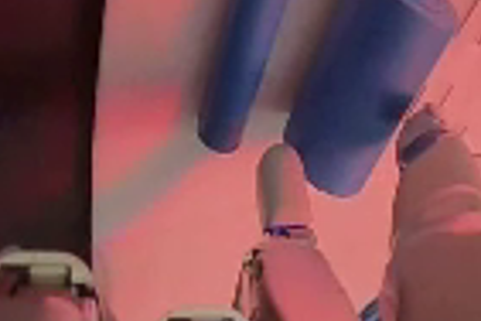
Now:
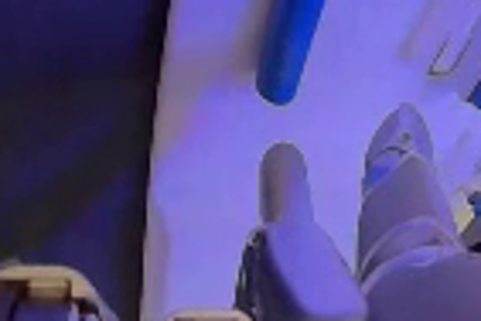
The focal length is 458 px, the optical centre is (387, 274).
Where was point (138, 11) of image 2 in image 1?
[68, 38]
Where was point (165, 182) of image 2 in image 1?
[108, 226]
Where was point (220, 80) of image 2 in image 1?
[160, 119]
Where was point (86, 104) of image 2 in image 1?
[17, 136]
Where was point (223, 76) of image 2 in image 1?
[164, 115]
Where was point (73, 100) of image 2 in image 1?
[2, 131]
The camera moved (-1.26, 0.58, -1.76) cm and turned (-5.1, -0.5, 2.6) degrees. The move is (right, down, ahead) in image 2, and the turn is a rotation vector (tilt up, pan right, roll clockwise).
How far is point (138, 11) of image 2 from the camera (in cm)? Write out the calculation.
Match in image 1: (68, 38)
Lens distortion: too large to triangulate
Depth by eye ≈ 10.3 cm
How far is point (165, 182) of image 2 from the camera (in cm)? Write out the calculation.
Match in image 1: (108, 226)
Lens distortion: too large to triangulate
Depth by eye ≈ 15.3 cm
